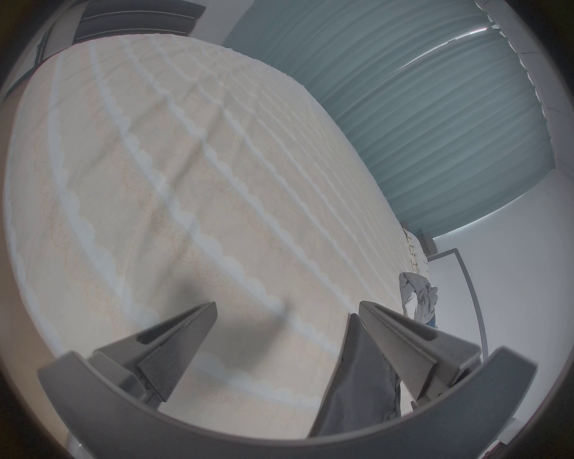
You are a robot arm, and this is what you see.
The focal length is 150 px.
The camera is separated from the surface at (379, 278) by 37 centimeters.
In the real scene, the surface at (160, 122) and the surface at (379, 278) are separated by 53 centimeters, point to point.
The surface at (374, 329) is at a depth of 7 centimeters.
